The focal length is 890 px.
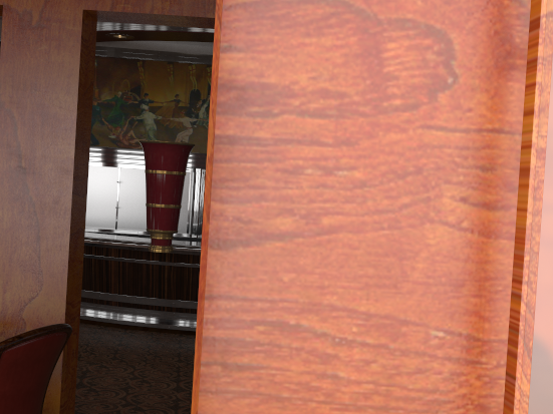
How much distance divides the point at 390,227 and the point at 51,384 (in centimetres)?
280

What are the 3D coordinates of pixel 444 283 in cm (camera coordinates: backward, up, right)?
(-132, -11, 25)

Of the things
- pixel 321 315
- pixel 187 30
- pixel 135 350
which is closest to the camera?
pixel 321 315

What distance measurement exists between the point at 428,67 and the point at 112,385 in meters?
4.90

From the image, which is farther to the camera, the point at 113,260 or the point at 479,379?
the point at 113,260

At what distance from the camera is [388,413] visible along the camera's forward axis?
4.32 ft

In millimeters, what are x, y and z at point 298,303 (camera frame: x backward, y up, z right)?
(-1307, -142, 33)

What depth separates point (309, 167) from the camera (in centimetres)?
130

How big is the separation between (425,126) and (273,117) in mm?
224

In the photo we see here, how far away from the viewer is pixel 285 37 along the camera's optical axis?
4.26ft

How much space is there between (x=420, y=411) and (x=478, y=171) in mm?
366

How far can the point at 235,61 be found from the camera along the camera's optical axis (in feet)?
4.25

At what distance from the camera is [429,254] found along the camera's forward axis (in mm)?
1315

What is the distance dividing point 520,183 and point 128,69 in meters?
12.3

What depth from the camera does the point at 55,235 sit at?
377 centimetres

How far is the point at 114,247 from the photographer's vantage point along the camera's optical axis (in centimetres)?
1064

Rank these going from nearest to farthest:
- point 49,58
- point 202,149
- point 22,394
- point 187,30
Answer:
1. point 22,394
2. point 49,58
3. point 187,30
4. point 202,149

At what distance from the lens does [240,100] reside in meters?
1.30

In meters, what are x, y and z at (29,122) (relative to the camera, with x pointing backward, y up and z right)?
(-3.76, 0.36, -1.04)

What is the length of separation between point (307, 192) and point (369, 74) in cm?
20

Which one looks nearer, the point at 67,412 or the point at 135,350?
the point at 67,412

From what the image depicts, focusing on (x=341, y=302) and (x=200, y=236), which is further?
(x=200, y=236)

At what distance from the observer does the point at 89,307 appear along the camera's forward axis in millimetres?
10929
